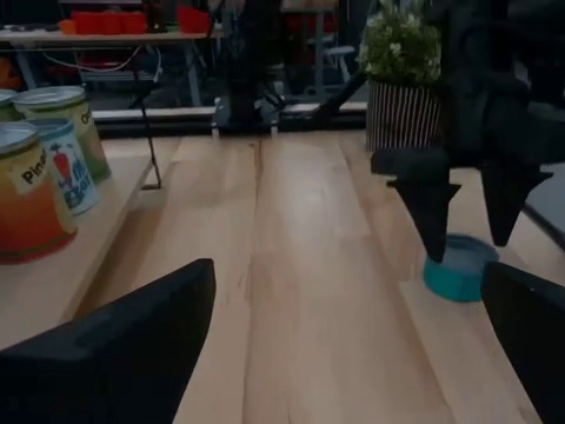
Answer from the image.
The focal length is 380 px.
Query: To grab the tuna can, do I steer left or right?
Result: right
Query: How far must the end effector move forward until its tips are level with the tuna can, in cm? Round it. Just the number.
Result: 20
